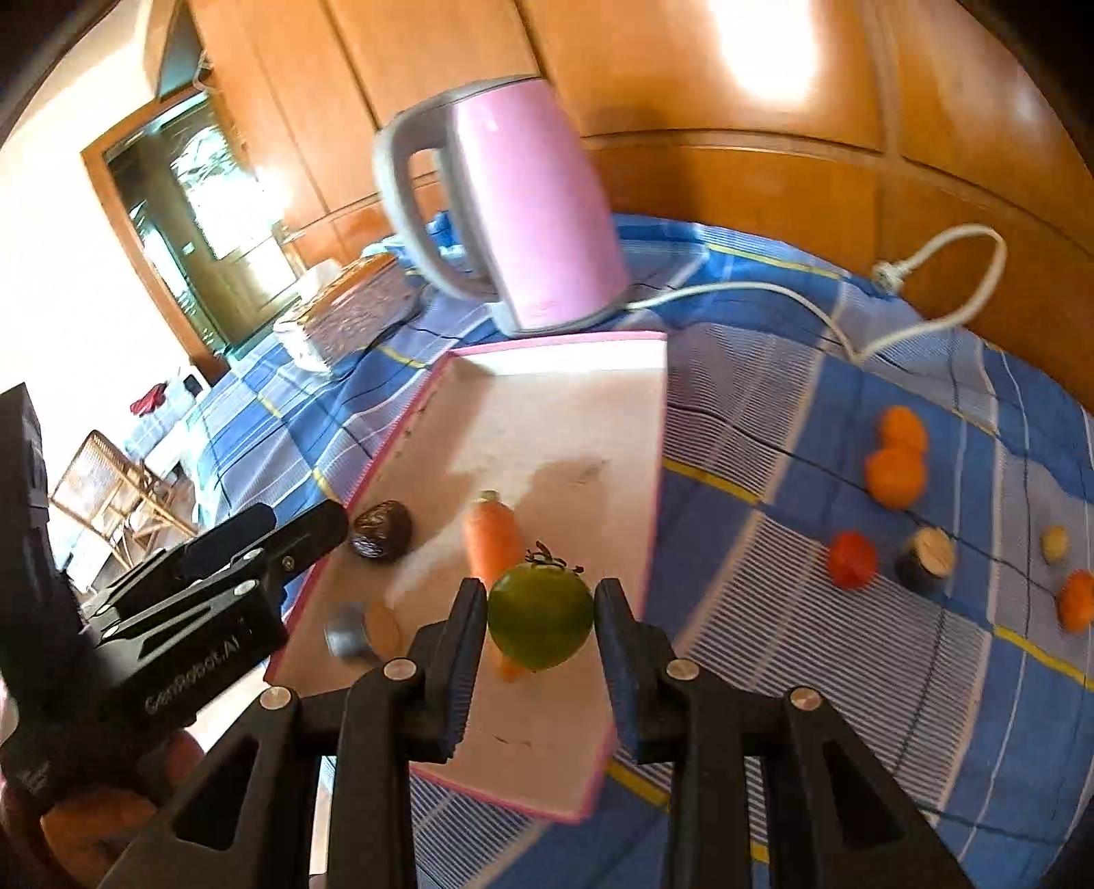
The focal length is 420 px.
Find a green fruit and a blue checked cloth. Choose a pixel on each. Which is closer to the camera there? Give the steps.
Green fruit: pixel (537, 606), depth ≈ 11.6 cm
Blue checked cloth: pixel (735, 507), depth ≈ 21.4 cm
Compare the depths: 11.6 < 21.4
Closer to the camera: green fruit
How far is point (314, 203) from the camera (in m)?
0.827
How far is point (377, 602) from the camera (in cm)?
20.7
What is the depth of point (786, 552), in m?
0.191
